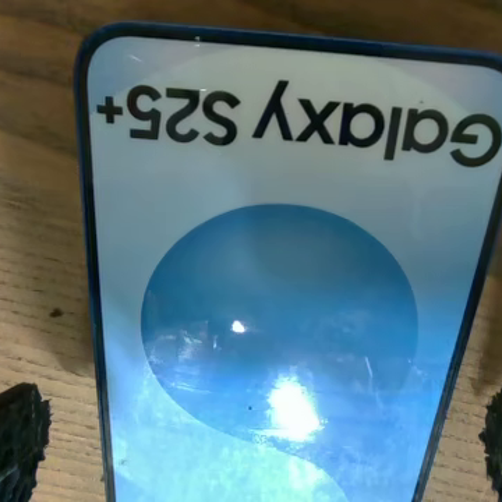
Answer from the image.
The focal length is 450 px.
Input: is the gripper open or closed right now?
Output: it's open, with its fingers spread far apart.
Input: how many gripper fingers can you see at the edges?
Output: two of them
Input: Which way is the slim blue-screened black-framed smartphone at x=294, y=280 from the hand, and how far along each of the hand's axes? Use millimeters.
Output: right 6 mm; up 29 mm; forward 4 mm
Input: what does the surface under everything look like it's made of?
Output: it looks like wood, with visible grain.
